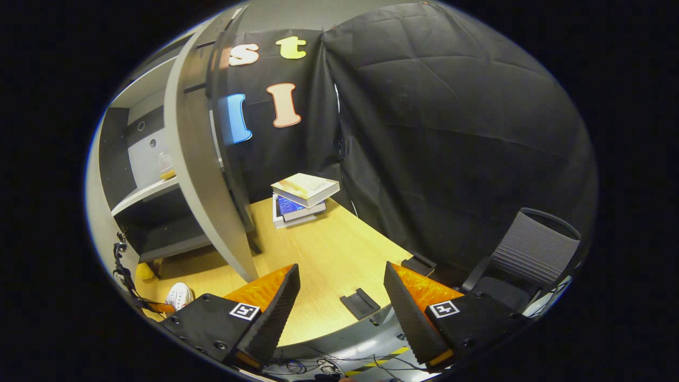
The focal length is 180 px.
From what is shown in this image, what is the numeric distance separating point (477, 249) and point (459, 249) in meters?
0.086

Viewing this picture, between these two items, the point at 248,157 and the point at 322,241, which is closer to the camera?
the point at 322,241

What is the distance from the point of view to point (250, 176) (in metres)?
0.738

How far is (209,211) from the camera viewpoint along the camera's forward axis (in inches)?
5.93

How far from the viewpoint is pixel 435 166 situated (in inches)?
21.77

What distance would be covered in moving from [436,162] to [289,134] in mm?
705

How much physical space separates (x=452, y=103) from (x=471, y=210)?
0.429m

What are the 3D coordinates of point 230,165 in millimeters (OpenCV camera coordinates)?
(-250, -69, 332)

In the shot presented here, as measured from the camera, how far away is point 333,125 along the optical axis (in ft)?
2.882

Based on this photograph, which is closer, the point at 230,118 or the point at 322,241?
the point at 322,241

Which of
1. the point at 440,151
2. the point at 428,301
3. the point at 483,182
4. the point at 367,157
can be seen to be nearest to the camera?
the point at 428,301

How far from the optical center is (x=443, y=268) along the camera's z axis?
608mm

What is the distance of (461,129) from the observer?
16.80 inches

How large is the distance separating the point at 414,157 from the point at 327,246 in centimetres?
48.8

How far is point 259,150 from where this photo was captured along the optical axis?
73.6 centimetres

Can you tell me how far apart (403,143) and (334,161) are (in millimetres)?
425

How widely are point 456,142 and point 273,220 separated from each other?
70.2cm

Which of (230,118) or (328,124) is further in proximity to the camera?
(328,124)

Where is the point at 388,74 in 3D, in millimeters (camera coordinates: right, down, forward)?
(203, -557, 535)

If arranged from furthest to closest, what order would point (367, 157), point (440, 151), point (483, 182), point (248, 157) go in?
point (367, 157)
point (248, 157)
point (440, 151)
point (483, 182)

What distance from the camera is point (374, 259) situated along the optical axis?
40.7 centimetres

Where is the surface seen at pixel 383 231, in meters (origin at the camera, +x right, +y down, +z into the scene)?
(0.231, 0.240, 0.846)

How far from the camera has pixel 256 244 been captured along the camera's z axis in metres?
0.461
